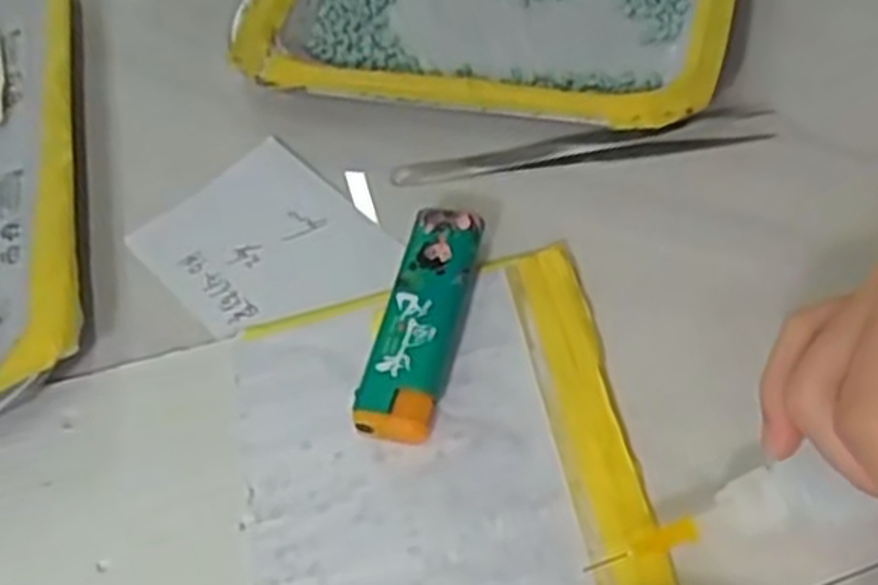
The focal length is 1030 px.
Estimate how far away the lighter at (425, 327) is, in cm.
32.0
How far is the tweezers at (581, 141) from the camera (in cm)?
37.1
